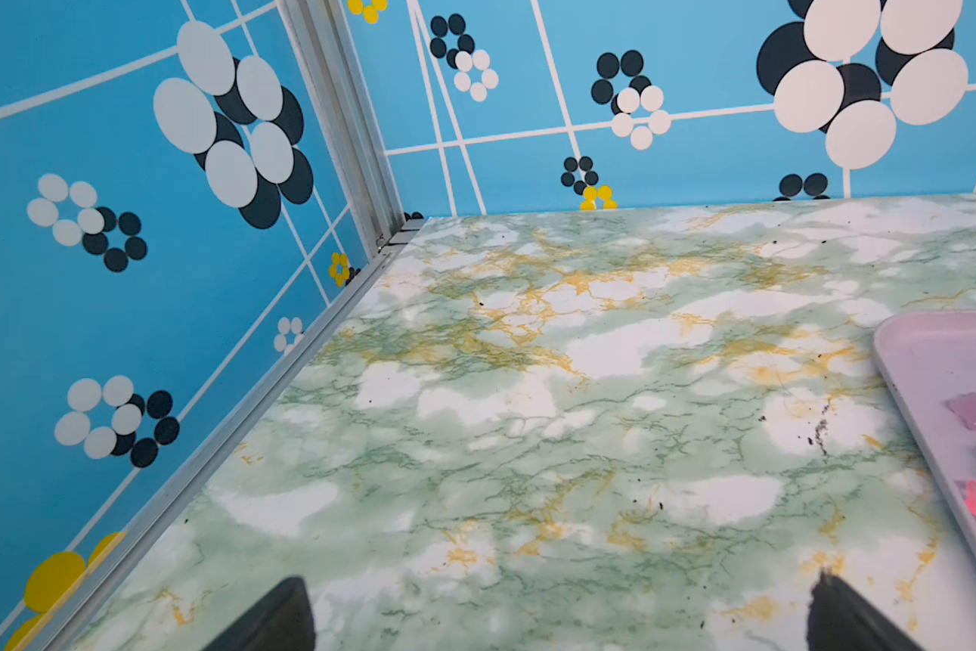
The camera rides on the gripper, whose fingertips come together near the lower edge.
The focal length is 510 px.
Counting only the direction the gripper points, the tray near (938, 360) is ahead of the jaw tips by 17.3 cm.
With the gripper as reference, the tray near (938, 360) sits to the right.
